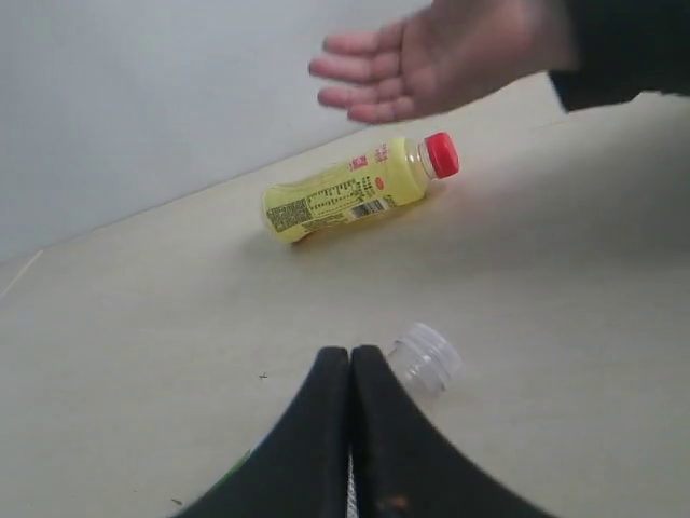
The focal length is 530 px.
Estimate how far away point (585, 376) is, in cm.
30.8
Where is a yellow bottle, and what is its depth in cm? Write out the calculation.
Location: (386, 178)
Edges: (266, 224), (455, 150)
Size in pixels = √((455 - 266)² + (224 - 150)²) = 203 px
True size ≈ 20.2 cm
Depth = focal length × true size / size in pixels = 530 × 20.2 / 203 = 52.7 cm
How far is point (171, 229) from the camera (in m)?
0.79
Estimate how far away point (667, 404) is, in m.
0.28
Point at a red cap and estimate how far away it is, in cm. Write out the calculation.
Location: (439, 145)
Edges: (435, 134), (451, 175)
Size in pixels = √((451 - 435)² + (175 - 134)²) = 44 px
True size ≈ 4.1 cm
Depth = focal length × true size / size in pixels = 530 × 4.1 / 44 = 49.4 cm
